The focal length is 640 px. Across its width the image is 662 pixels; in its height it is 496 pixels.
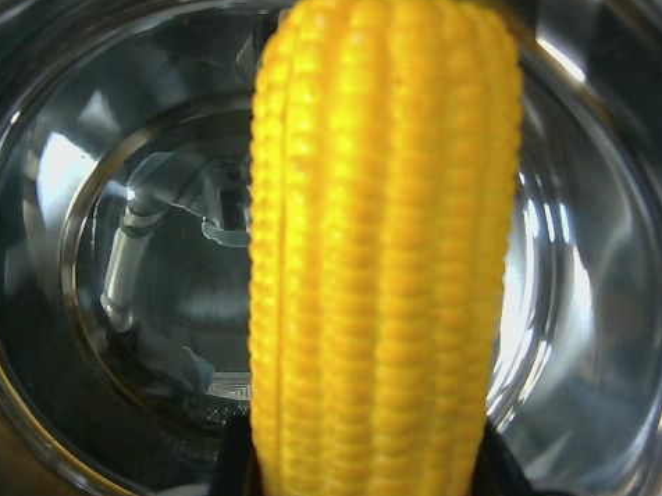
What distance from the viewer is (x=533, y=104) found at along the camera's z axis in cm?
16.4

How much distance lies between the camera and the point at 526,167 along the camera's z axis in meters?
0.190

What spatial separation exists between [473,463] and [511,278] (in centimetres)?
9.3

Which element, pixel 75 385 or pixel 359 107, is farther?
pixel 75 385

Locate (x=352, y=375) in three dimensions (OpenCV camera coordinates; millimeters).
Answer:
(4, 23, 115)

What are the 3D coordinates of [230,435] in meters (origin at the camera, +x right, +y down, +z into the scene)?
(-0.023, 0.042, 0.145)

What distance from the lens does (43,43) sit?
0.151 m

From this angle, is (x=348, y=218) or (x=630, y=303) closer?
(x=348, y=218)

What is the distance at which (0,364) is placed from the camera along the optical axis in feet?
0.702

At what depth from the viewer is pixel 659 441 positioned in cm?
16.7

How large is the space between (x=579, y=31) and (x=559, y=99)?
0.025 meters

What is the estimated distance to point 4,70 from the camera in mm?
154

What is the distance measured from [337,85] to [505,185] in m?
0.034

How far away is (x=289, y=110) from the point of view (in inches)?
4.05

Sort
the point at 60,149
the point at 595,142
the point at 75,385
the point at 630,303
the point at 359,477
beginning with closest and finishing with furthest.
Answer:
the point at 359,477 < the point at 595,142 < the point at 630,303 < the point at 60,149 < the point at 75,385

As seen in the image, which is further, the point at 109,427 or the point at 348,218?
the point at 109,427

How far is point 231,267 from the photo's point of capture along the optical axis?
24.1 centimetres

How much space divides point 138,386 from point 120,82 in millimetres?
117

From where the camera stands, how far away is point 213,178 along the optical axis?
8.87 inches

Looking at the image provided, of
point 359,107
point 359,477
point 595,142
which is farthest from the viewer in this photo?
point 595,142

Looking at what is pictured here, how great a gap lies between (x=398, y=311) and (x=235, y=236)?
13.2cm

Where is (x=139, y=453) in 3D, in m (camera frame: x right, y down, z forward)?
(-0.070, 0.076, 0.239)

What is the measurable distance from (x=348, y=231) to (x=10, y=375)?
16.3 cm
